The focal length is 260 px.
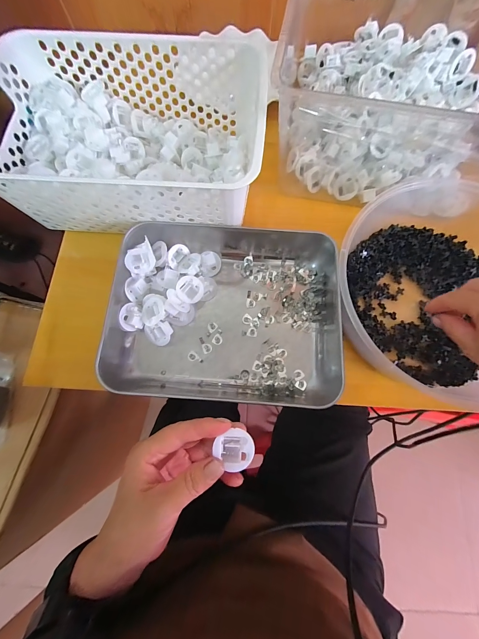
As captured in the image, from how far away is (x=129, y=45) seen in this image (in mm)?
301

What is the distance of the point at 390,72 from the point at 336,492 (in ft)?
1.890

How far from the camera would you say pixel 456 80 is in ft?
1.217

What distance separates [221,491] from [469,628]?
2.507ft

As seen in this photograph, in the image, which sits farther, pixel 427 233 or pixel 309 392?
pixel 427 233

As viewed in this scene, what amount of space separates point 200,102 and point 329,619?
0.572 m

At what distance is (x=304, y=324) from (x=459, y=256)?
216 millimetres

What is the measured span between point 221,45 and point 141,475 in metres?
0.448

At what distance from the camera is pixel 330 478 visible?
37.3cm

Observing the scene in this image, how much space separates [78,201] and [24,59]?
0.651 feet

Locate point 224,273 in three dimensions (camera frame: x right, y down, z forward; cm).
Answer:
(-2.6, -7.8, 44.2)

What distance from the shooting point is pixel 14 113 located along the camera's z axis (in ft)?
1.008

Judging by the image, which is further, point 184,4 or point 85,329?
point 184,4

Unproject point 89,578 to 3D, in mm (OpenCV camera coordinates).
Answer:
(-107, 184, 183)

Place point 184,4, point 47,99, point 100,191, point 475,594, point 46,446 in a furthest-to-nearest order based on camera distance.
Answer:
point 475,594, point 184,4, point 46,446, point 47,99, point 100,191

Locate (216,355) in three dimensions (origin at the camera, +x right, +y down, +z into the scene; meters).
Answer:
(-0.028, 0.043, 0.310)

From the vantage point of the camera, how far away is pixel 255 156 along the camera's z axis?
249mm

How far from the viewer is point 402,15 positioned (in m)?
0.478

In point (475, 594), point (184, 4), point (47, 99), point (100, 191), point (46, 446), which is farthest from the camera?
point (475, 594)

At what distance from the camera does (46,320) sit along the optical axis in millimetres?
323

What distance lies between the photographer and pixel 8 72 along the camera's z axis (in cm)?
29.5

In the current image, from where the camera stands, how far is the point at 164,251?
321mm

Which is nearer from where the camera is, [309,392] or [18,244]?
[309,392]
